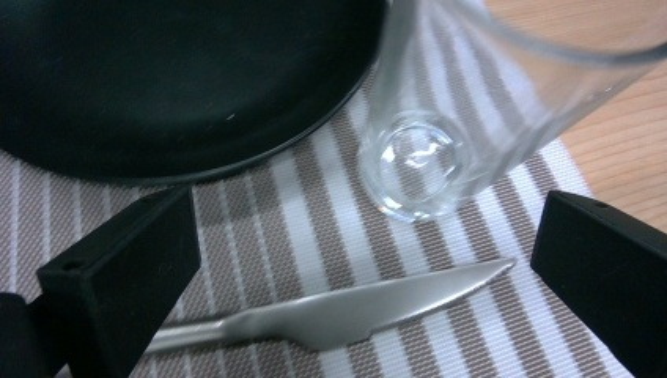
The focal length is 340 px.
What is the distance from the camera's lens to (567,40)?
20.7 cm

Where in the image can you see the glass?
(439, 134)

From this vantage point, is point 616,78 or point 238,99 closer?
point 238,99

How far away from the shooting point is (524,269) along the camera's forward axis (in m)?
0.155

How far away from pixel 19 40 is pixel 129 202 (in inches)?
4.03

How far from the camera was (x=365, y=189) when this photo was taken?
164 millimetres

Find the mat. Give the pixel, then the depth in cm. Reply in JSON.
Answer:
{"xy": [268, 228], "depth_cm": 15.5}

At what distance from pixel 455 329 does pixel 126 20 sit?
0.738ft

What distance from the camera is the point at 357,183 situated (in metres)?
0.165

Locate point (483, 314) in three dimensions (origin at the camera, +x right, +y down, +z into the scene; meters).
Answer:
(0.066, 0.054, 0.147)

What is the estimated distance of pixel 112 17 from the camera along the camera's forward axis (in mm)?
182

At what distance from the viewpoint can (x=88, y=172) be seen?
5.24 inches

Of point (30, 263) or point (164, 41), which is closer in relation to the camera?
point (30, 263)

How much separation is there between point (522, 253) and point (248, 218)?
12.9 cm

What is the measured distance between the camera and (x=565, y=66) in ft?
0.647

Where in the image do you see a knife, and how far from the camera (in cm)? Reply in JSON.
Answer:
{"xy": [331, 311], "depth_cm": 14.0}

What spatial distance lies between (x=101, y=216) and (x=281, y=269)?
0.085 metres

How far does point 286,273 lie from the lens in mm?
148

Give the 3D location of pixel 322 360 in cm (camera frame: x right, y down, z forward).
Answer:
(-0.3, 6.9, 13.7)

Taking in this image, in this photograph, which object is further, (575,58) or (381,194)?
(575,58)
